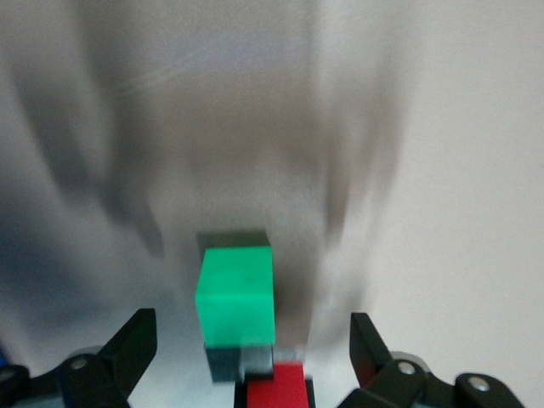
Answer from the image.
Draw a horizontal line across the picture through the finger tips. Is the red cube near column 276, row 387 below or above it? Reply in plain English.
In the picture, the red cube near column 276, row 387 is below the finger tips.
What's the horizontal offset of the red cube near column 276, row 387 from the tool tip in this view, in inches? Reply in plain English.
The lateral move that lines the hand up with the red cube near column 276, row 387 is 0.4in right.
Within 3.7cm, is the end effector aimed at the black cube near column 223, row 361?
Yes
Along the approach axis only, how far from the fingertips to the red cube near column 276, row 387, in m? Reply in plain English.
The red cube near column 276, row 387 lies ahead of the gripper tips, along the gripper axis, by 0.008m.
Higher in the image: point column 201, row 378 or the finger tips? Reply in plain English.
The finger tips are higher in the image.
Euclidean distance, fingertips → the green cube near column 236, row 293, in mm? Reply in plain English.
The gap from the gripper tips to the green cube near column 236, row 293 is around 31mm.
